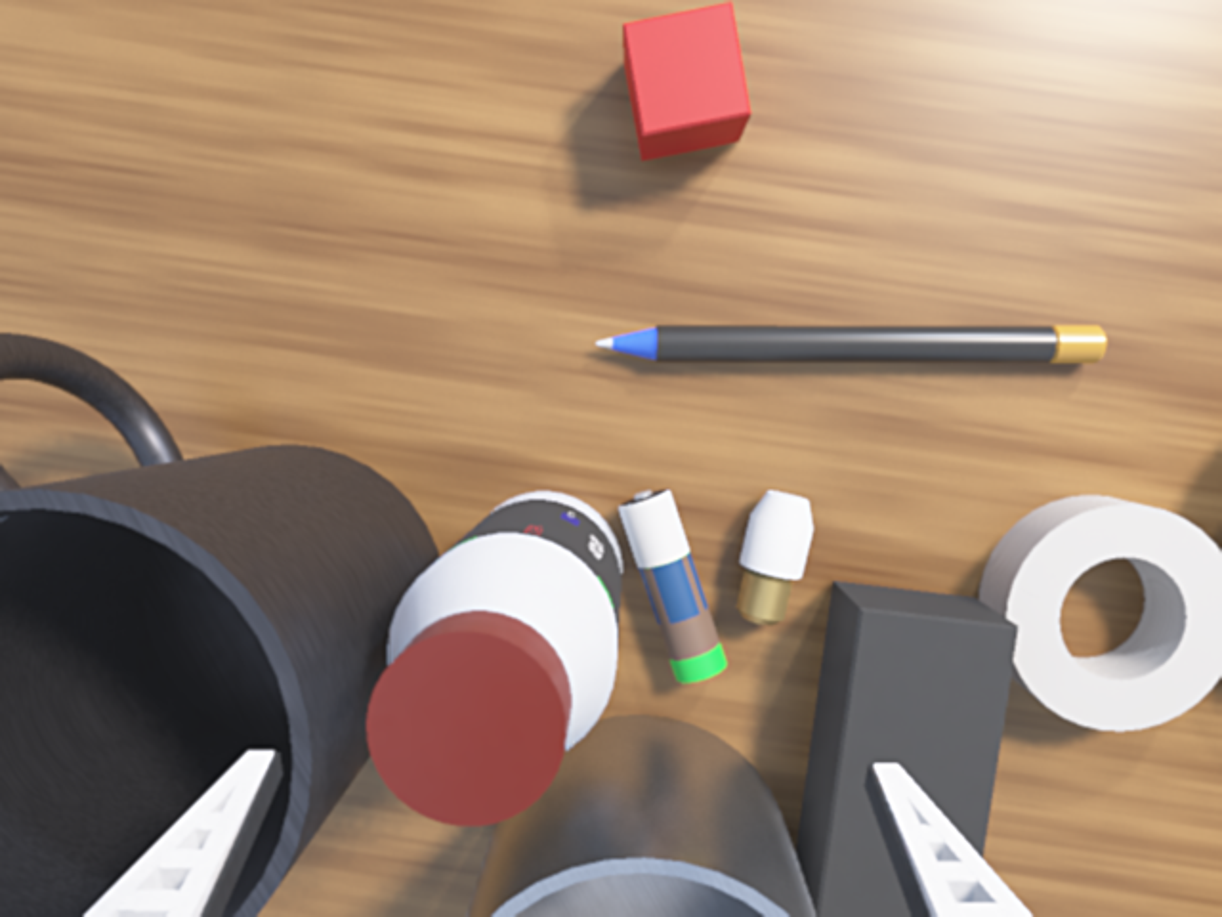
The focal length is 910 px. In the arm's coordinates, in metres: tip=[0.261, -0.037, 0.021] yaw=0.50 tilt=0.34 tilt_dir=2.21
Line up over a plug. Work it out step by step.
Plug: at (774, 556)
Spot straight below the gripper: (584, 716)
Offset right in the image ≈ 0.045 m
Offset up in the image ≈ 0.015 m
Image right, in the arm's axes = (cos(yaw), sin(yaw)) = (cos(0.50), sin(0.50)) = (0.878, 0.479)
Image up, in the arm's axes = (-sin(yaw), cos(yaw)) = (-0.479, 0.878)
Move = offset right · image right + offset up · image up = 0.045 · (0.878, 0.479) + 0.015 · (-0.479, 0.878) = (0.032, 0.035) m
New position = tip + move = (0.261, -0.037) + (0.032, 0.035) = (0.293, -0.002) m
Distance to move = √(0.032² + 0.035²) = 0.047 m
Lined up before the move (within 0.02 m)? 0.047 ≥ 0.02, so no
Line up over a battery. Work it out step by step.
Battery: at (673, 585)
Spot straight below the gripper: (584, 716)
Offset right in the image ≈ 0.019 m
Offset up in the image ≈ 0.006 m
Image right, in the arm's axes = (cos(yaw), sin(yaw)) = (cos(0.50), sin(0.50)) = (0.878, 0.479)
Image up, in the arm's axes = (-sin(yaw), cos(yaw)) = (-0.479, 0.878)
Move = offset right · image right + offset up · image up = 0.019 · (0.878, 0.479) + 0.006 · (-0.479, 0.878) = (0.014, 0.014) m
New position = tip + move = (0.261, -0.037) + (0.014, 0.014) = (0.275, -0.023) m
Distance to move = √(0.014² + 0.014²) = 0.01980 m
Lined up before the move (within 0.02 m)? 0.01980 < 0.02, so yes
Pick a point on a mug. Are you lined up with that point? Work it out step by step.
Mug: at (172, 652)
Spot straight below the gripper: (584, 716)
Offset right in the image ≈ -0.119 m
Offset up in the image ≈ -0.019 m (measured parallel to the ground, though from here the point appears above the landing spot)
Image right, in the arm's axes = (cos(yaw), sin(yaw)) = (cos(0.50), sin(0.50)) = (0.878, 0.479)
Image up, in the arm's axes = (-sin(yaw), cos(yaw)) = (-0.479, 0.878)
Move = offset right · image right + offset up · image up = -0.119 · (0.878, 0.479) + (-0.019) · (-0.479, 0.878) = (-0.095, -0.074) m
New position = tip + move = (0.261, -0.037) + (-0.095, -0.074) = (0.166, -0.111) m
Distance to move = √((-0.095)² + (-0.074)²) = 0.120 m
Lined up (within 0.02 m)? 0.120 ≥ 0.02, so no
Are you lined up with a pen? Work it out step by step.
Pen: at (865, 344)
Spot straight below the gripper: (584, 716)
Offset right in the image ≈ 0.067 m
Offset up in the image ≈ 0.071 m
Image right, in the arm's axes = (cos(yaw), sin(yaw)) = (cos(0.50), sin(0.50)) = (0.878, 0.479)
Image up, in the arm's axes = (-sin(yaw), cos(yaw)) = (-0.479, 0.878)
Move = offset right · image right + offset up · image up = 0.067 · (0.878, 0.479) + 0.071 · (-0.479, 0.878) = (0.025, 0.094) m
New position = tip + move = (0.261, -0.037) + (0.025, 0.094) = (0.286, 0.057) m
Distance to move = √(0.025² + 0.094²) = 0.097 m
Lined up (within 0.02 m)? 0.097 ≥ 0.02, so no
